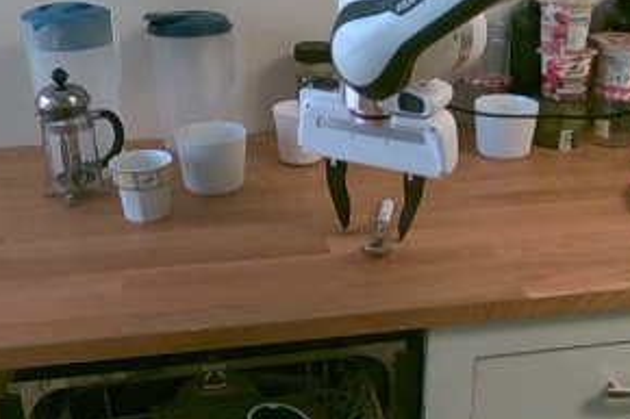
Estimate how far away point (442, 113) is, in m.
0.999
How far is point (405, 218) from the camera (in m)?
1.069
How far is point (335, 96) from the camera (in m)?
1.047
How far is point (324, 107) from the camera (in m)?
1.047
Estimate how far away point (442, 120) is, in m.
0.990
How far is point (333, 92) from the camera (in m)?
1.049
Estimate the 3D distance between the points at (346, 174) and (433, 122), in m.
0.160
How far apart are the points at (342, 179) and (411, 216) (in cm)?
9.9
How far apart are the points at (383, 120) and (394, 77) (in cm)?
17.3
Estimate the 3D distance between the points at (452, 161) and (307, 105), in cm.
19.0
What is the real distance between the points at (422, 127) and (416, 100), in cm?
3.5
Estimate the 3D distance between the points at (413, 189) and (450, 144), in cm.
7.6
